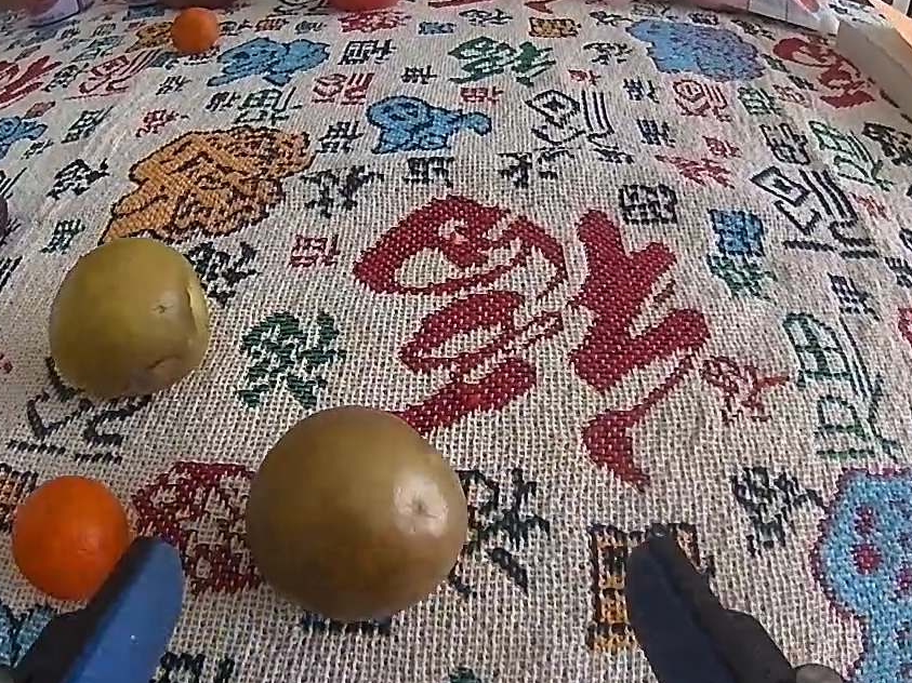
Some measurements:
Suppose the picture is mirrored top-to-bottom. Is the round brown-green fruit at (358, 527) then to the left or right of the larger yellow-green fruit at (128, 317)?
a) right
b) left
a
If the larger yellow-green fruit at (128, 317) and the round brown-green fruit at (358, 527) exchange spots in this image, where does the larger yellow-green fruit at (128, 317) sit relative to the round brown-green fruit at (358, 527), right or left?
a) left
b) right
b
